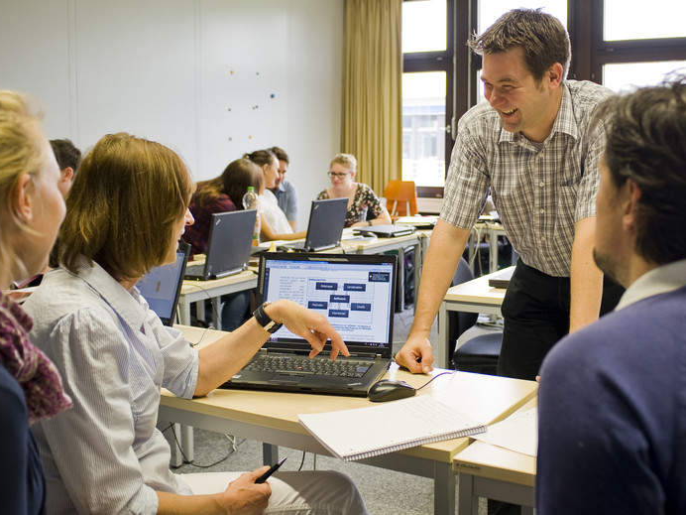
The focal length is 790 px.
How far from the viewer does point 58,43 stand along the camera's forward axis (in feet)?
17.7

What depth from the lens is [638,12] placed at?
24.4 ft

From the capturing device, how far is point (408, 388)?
1.72m

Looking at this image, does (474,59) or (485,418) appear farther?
(474,59)

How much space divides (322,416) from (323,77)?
710 cm

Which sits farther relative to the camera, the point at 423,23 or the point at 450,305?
the point at 423,23

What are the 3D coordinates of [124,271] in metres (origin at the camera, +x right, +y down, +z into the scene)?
(-0.40, 0.03, 1.47)

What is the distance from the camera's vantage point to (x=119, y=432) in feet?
4.31

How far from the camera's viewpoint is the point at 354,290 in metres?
2.06

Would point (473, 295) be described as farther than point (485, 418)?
Yes

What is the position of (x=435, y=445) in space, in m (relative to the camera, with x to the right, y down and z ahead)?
(0.17, 0.35, 1.46)

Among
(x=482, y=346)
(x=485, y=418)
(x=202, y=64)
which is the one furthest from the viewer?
(x=202, y=64)

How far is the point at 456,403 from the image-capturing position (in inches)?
66.9

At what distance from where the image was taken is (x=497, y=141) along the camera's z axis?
6.90 ft

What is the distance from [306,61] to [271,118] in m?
0.91

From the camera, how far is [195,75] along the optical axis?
21.7ft

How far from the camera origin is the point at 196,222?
4.28 metres

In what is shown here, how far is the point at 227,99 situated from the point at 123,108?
1.25 metres

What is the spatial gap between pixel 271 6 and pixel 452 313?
5008 millimetres

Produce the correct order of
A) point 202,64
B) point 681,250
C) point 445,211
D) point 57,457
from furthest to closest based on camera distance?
point 202,64
point 445,211
point 57,457
point 681,250

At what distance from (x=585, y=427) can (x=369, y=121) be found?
7902mm

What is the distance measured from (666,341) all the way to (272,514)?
44.1 inches

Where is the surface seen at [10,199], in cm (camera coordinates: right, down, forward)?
(-39, -7, 95)
